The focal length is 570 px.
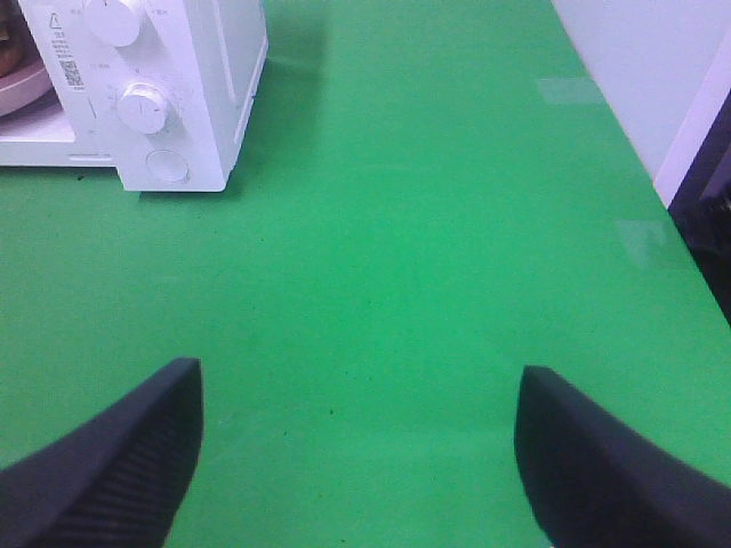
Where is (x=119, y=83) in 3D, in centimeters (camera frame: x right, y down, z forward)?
(-18.9, -12.9, 44.2)

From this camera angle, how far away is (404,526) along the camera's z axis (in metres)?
0.337

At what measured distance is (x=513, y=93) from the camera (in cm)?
66.3

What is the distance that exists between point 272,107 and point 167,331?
0.309 metres

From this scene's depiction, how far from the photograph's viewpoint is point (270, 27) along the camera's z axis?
0.776 meters

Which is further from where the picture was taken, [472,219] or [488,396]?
[472,219]

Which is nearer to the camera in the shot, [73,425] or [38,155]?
[73,425]

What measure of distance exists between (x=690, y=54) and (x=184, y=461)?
21.64 inches

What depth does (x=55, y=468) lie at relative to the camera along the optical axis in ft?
0.242

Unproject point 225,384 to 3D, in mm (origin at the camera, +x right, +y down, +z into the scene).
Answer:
(-99, 93, 403)

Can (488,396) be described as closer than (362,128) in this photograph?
Yes

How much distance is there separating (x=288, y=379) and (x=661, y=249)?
1.092 feet

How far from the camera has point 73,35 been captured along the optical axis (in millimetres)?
416

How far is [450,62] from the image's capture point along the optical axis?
0.713m

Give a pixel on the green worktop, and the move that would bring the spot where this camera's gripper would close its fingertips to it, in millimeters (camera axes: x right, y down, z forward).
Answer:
(400, 228), offset (30, -52, 389)

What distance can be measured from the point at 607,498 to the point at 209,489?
1.041ft

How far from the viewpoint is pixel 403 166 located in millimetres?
571

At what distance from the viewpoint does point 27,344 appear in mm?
425
